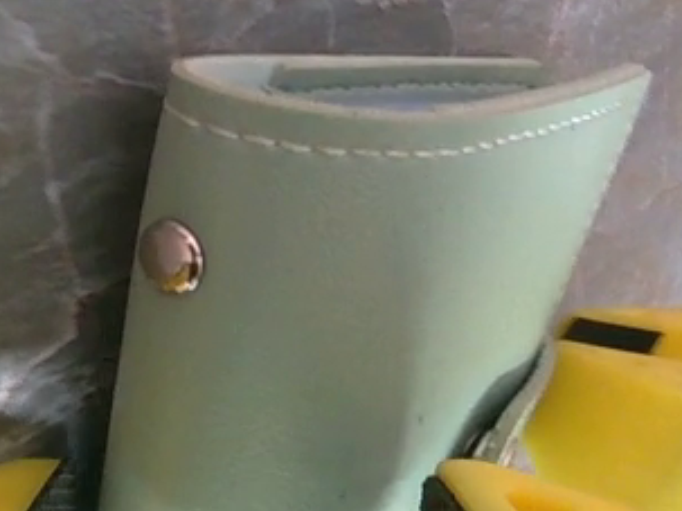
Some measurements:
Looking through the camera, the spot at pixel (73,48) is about 7.2 cm away.
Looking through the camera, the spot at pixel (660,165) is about 18.9 cm away.
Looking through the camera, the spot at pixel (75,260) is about 8.2 cm away.
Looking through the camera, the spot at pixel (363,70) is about 9.7 cm away.
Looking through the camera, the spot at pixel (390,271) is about 8.3 cm away.
